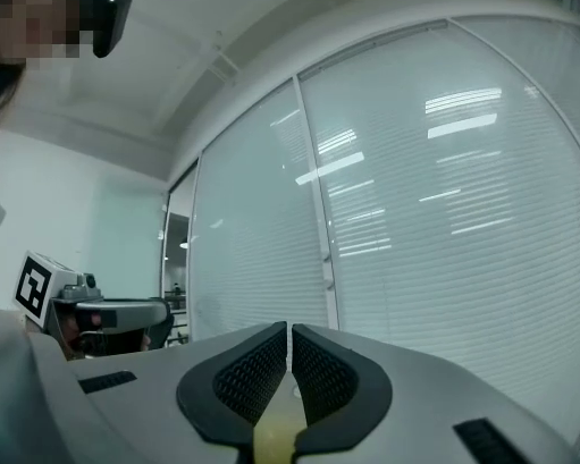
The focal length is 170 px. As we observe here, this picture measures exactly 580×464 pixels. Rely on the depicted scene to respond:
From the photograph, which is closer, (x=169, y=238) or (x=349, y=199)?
(x=349, y=199)

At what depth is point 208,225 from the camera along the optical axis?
3.583ft

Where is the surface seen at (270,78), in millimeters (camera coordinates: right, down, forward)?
(-148, -1194, 1080)

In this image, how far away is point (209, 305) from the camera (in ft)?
3.100

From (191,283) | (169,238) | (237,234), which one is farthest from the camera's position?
(169,238)

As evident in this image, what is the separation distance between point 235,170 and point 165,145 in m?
1.973

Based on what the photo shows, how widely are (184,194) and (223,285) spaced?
1494 millimetres

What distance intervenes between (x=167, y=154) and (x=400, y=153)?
2758mm

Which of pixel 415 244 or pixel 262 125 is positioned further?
pixel 262 125

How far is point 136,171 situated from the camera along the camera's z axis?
1.619 metres

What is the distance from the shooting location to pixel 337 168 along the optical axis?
24.76 inches

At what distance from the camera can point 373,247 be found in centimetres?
50.2

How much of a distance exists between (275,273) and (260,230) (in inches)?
8.67

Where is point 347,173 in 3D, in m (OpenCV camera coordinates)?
(0.214, -0.219, 0.602)

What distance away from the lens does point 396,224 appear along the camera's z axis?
0.475 metres

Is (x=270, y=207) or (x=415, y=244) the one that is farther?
(x=270, y=207)

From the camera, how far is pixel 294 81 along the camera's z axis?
0.905 m

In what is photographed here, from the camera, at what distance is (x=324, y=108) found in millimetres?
734

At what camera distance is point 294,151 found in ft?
2.548

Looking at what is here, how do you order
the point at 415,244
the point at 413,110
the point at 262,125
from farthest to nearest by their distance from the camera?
the point at 262,125
the point at 413,110
the point at 415,244

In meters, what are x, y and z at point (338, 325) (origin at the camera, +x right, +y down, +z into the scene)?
(0.157, 0.299, 0.498)

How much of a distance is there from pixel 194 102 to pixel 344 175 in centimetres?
241.2

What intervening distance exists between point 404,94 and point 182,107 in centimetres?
255.7
